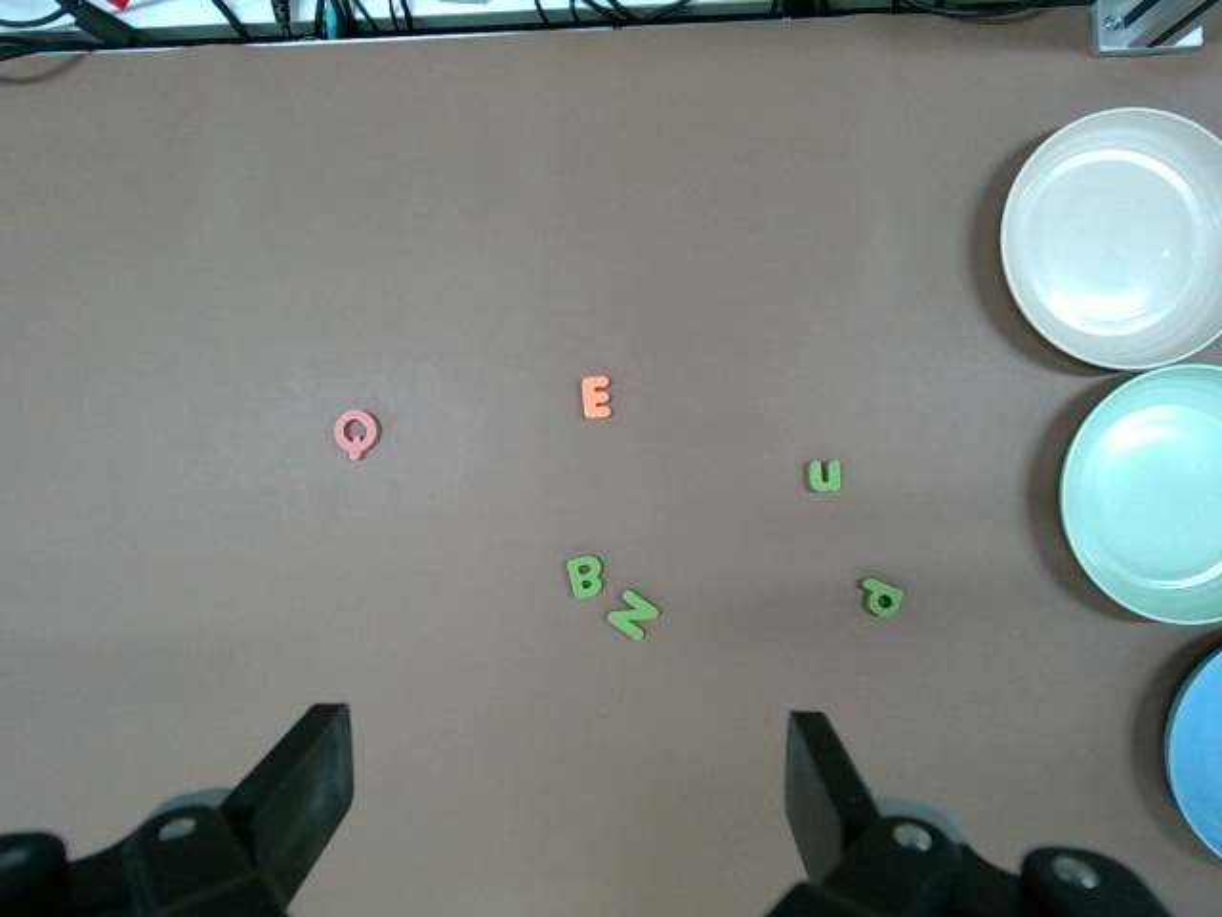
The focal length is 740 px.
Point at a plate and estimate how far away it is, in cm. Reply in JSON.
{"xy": [1114, 209], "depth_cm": 57.4}
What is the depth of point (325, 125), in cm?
57.8
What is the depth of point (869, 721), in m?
0.585
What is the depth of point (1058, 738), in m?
0.585
